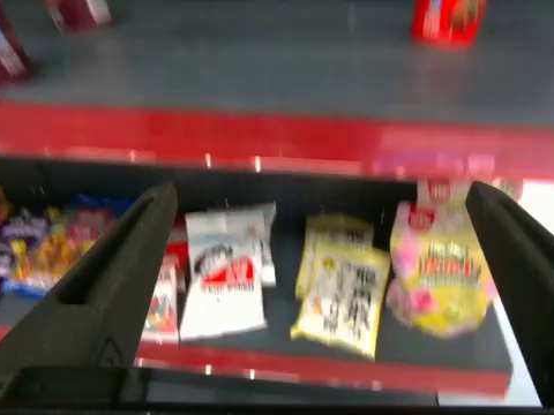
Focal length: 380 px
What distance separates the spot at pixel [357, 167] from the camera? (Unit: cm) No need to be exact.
Around 29 centimetres.
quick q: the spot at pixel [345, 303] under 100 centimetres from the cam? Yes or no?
Yes.
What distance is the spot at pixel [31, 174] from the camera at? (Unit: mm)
821 millimetres, roughly.
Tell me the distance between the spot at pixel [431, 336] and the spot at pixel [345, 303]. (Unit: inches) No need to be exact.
My estimate is 6 inches.
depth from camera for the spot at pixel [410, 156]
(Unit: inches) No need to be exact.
Maybe 11 inches.
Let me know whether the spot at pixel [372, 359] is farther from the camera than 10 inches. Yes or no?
Yes.
